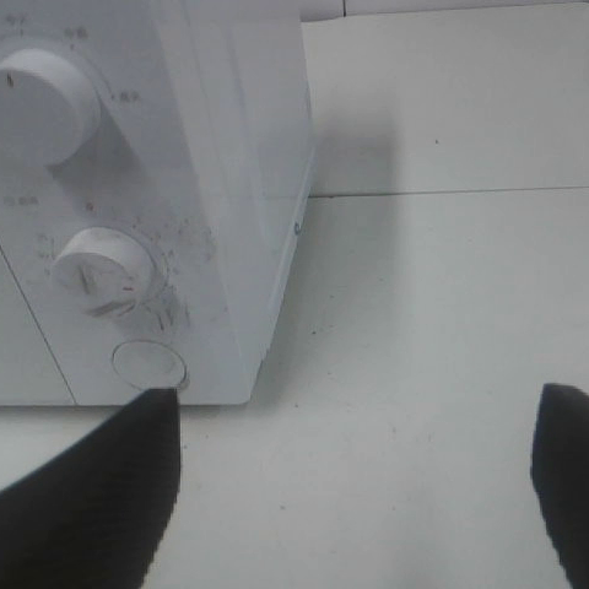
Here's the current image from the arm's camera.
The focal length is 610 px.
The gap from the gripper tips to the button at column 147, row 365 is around 209 millimeters.
